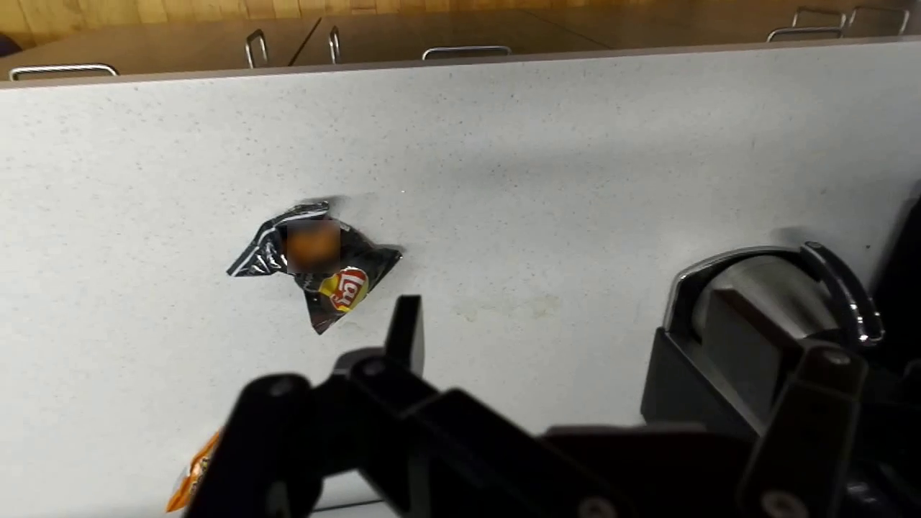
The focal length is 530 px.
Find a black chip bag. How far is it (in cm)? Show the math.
Location: (308, 247)
Edge pixels: (260, 226), (364, 297)
Apparent span = √((364 - 260)² + (297 - 226)²) = 126 px
Actual span ≈ 12.4 cm
Distance = focal length × actual span / apparent span = 530 × 12.4 / 126 = 52.2 cm
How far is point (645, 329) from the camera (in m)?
0.712
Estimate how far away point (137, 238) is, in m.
0.536
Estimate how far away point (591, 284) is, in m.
0.657
